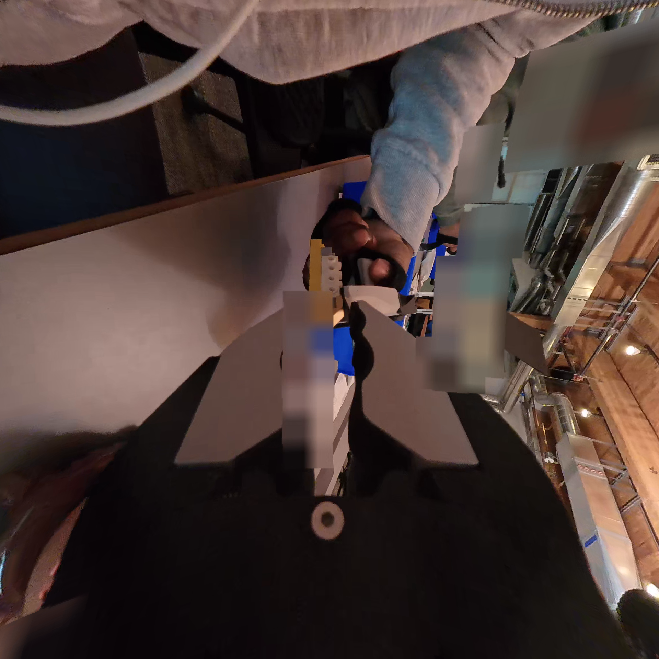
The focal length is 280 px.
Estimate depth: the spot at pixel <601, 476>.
119.3 inches

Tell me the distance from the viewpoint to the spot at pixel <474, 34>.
8.6 inches

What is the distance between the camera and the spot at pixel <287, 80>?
5.4 inches

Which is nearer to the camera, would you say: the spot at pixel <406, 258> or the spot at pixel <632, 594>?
the spot at pixel <406, 258>

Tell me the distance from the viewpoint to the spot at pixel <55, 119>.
4.4 inches

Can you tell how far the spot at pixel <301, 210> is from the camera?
12.4 inches

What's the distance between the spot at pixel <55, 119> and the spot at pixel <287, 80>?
4.0 inches

